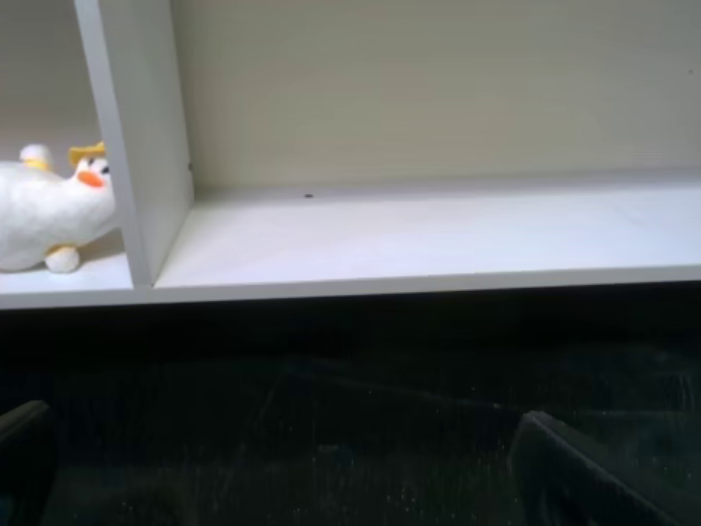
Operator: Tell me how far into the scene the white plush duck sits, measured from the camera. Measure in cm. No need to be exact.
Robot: 32 centimetres
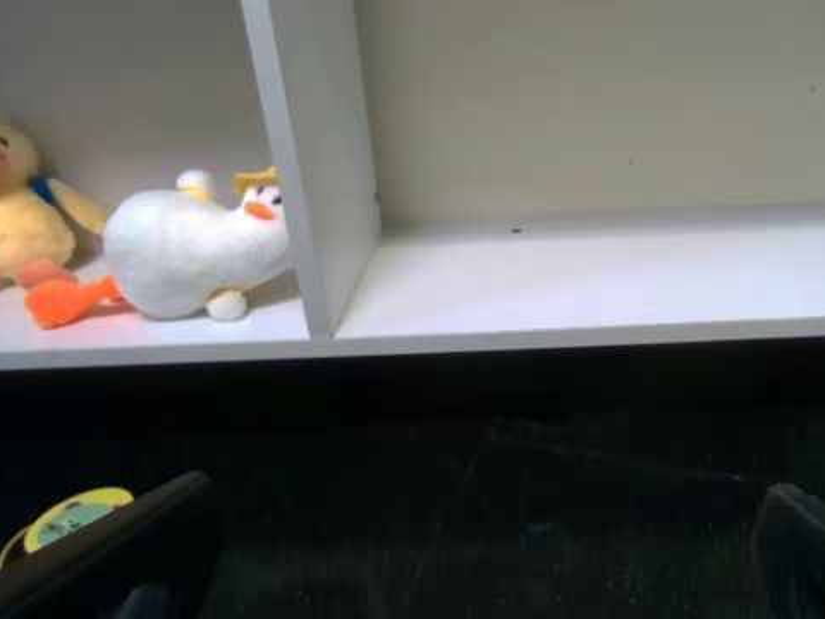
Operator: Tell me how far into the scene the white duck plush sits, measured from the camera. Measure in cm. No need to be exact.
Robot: 32 centimetres
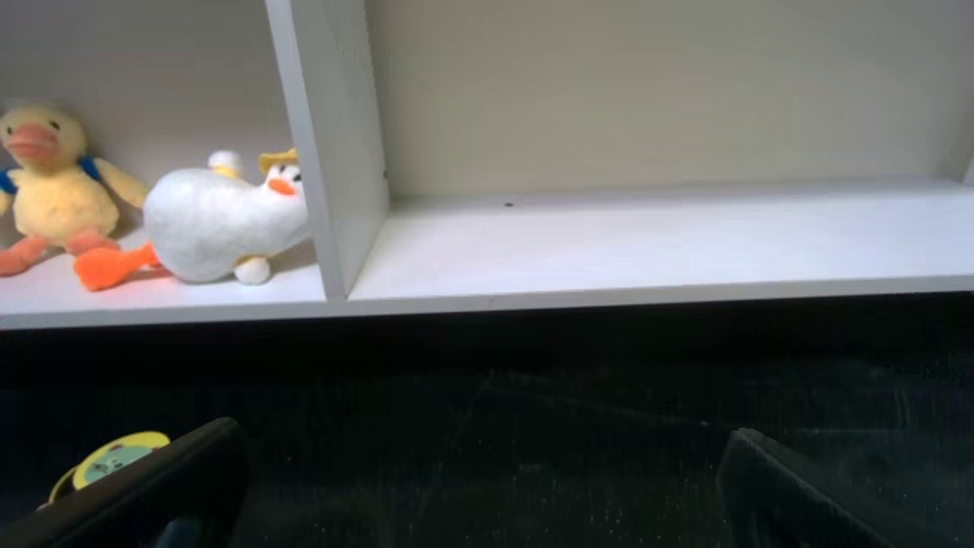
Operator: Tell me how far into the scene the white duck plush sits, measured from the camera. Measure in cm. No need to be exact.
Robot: 32 centimetres
